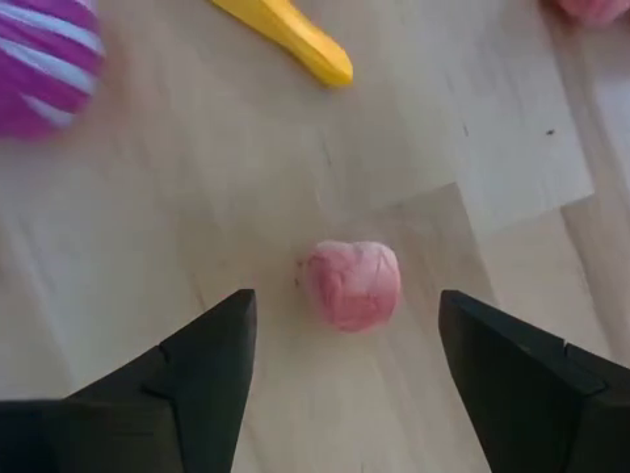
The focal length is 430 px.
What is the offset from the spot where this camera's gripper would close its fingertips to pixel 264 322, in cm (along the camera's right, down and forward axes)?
(-2.8, 0.9, 2.8)

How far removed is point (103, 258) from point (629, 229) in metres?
0.172

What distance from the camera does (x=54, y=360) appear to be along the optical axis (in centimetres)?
13.4

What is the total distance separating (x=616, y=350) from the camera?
0.144m

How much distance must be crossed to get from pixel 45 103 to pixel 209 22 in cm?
5.3

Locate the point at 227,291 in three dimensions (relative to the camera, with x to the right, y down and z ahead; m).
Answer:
(-0.027, 0.017, 0.135)

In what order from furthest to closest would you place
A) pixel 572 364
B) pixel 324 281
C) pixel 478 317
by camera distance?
pixel 324 281, pixel 478 317, pixel 572 364

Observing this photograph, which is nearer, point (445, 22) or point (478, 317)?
point (478, 317)

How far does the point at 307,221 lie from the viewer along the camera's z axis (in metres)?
0.135

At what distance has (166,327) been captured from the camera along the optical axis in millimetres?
135

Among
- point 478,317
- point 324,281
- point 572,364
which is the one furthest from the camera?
point 324,281

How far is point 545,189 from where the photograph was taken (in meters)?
0.139

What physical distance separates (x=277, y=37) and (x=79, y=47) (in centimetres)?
5.2

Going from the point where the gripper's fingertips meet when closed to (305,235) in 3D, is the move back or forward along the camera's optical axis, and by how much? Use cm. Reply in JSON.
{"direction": "forward", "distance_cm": 2.7}

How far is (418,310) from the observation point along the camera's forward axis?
0.139 meters

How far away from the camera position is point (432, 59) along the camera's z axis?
0.439 ft

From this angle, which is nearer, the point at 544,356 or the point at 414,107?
the point at 544,356

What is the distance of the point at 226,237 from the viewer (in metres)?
0.134

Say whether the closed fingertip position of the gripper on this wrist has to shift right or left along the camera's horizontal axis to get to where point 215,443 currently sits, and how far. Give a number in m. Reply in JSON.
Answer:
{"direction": "left", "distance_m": 0.029}

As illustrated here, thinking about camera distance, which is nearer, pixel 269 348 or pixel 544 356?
pixel 544 356

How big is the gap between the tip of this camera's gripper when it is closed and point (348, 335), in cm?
3.2

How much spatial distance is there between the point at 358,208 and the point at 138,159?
0.070 m

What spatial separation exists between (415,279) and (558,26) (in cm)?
9.3

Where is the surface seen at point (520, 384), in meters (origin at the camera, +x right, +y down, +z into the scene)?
(0.036, 0.026, 0.073)

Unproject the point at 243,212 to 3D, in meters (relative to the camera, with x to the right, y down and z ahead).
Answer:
(-0.022, -0.008, 0.134)

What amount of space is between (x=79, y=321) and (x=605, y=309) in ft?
0.568

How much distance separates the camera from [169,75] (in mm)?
130
